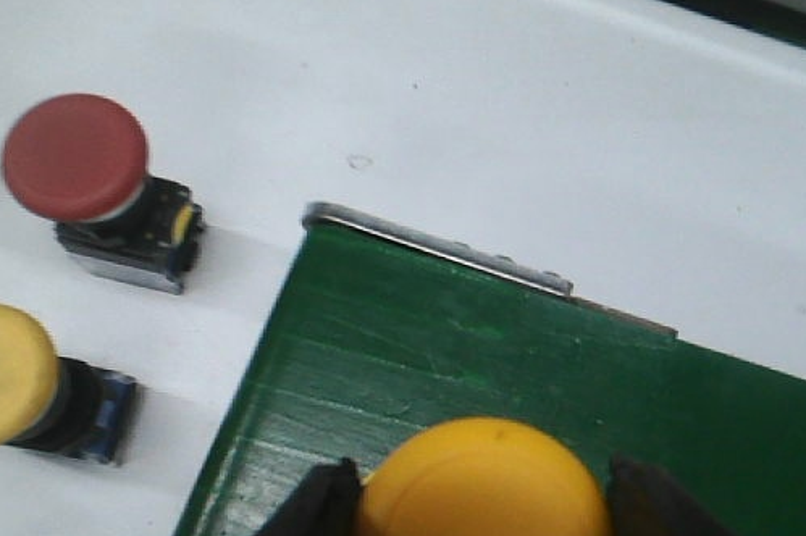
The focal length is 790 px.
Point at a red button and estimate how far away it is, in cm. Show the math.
Position in the image: (75, 162)
Opposite edges: (74, 94), (74, 220)
Size in pixels = 220 - 94 = 126 px
True size: about 3.6 cm
Distance = focal length * true size / size in pixels = 790 * 3.6 / 126 = 22.6 cm
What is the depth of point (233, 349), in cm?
28.1
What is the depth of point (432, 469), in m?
0.11
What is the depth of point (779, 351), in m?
0.30
